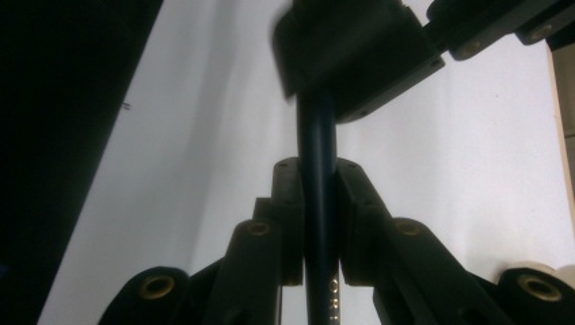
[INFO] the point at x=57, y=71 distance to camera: 12 cm
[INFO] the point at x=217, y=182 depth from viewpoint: 14 cm
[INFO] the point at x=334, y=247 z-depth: 9 cm
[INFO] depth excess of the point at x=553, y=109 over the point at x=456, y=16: 31 cm
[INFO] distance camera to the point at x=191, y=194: 14 cm
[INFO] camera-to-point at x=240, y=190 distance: 15 cm
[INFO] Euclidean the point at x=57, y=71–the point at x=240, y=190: 9 cm
